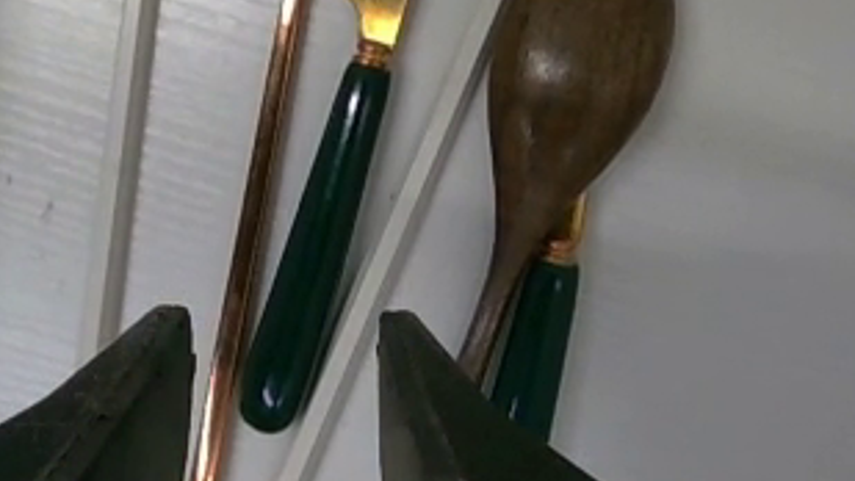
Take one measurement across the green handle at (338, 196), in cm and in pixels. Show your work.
Physical size ≈ 8.1 cm
Edge pixels: (259, 430), (382, 69)
Size in the image = √((382 - 259)² + (430 - 69)²) = 381 px
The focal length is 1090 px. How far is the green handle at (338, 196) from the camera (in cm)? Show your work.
Depth = focal length · physical size / size in the image = 1090 · 8.1 / 381 = 23.2 cm
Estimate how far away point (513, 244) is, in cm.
21.4
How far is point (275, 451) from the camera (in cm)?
24.2
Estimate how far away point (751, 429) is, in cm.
22.5
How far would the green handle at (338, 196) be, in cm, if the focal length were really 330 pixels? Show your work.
Depth = focal length · physical size / size in the image = 330 · 8.1 / 381 = 7.0 cm
